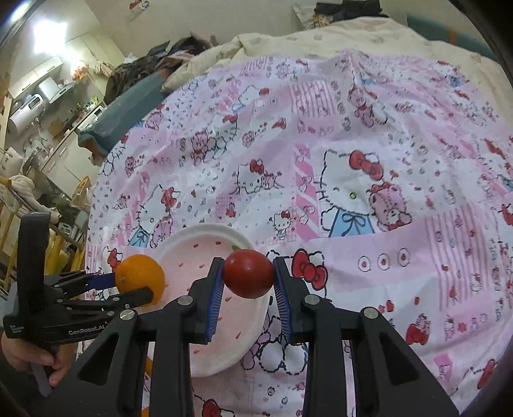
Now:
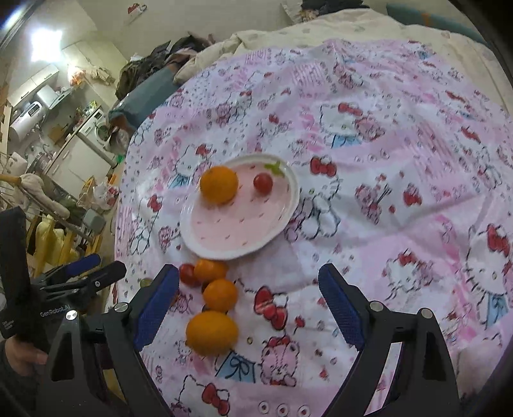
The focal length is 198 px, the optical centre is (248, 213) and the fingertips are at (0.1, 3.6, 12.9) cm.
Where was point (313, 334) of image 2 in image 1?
out of view
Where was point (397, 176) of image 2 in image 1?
[409, 304]
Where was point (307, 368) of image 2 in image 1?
out of view
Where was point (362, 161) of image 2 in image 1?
[369, 267]
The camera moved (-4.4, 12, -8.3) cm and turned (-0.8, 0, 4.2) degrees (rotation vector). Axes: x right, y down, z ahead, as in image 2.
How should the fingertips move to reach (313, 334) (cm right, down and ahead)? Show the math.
Same point in image 1: out of view, so can't triangulate
Depth ~ 17.0 cm
Right of the camera ~ 6.8 cm
Down from the camera ~ 12.5 cm
From the fingertips = (right, down, depth) - fingertips = (6.8, 12.5, 17.0) - (0.1, 3.6, 12.9) = (6.7, 8.9, 4.1) cm
Between the fingers? no
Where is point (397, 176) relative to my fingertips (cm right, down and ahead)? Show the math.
Same point in image 1: (409, 304)
Lens distortion: too large to triangulate
Depth ~ 20.5 cm
Right of the camera ~ 19.7 cm
Down from the camera ~ -4.9 cm
From the fingertips = (right, down, depth) - fingertips = (19.7, -4.9, 20.5) - (0.1, 3.6, 12.9) = (19.6, -8.5, 7.6) cm
Between the fingers? no
